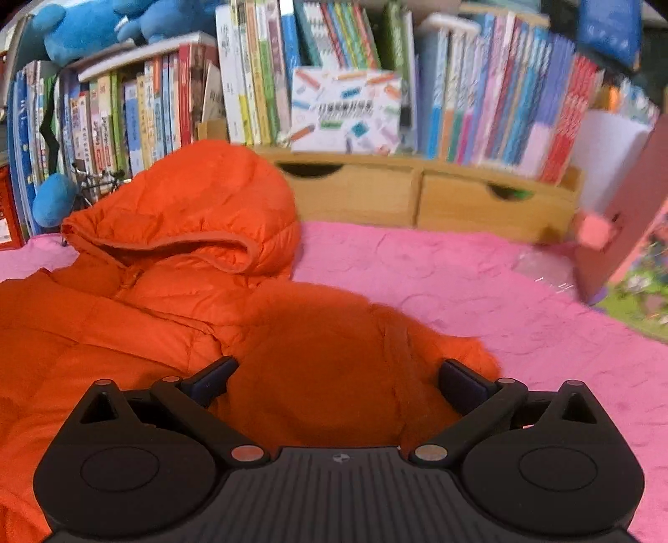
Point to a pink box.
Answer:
(626,225)

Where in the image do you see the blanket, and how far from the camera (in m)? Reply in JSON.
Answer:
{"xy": [479, 284], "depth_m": 0.277}

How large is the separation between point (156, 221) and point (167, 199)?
39 mm

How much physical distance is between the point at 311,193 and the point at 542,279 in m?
0.268

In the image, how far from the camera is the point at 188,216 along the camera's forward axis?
217 mm

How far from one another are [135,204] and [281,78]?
0.226m

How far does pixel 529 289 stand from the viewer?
0.894 feet

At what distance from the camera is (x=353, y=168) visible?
0.319m

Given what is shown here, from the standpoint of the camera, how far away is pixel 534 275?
0.293 meters

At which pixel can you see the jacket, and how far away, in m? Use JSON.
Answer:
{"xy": [188, 259], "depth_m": 0.207}

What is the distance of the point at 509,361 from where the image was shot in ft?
0.645

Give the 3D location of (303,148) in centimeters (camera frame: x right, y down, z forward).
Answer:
(-3.9, -14.7, 30.6)

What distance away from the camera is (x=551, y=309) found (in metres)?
0.247

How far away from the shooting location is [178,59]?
26.5 cm

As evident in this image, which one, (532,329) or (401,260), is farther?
(401,260)

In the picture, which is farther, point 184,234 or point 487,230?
point 487,230

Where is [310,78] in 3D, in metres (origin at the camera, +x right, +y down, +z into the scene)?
(-0.031, -0.212, 0.267)

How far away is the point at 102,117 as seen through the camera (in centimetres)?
28.3

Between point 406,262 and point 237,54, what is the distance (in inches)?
12.93

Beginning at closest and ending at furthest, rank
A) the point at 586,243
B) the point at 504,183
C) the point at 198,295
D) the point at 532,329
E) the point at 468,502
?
the point at 468,502, the point at 198,295, the point at 532,329, the point at 586,243, the point at 504,183
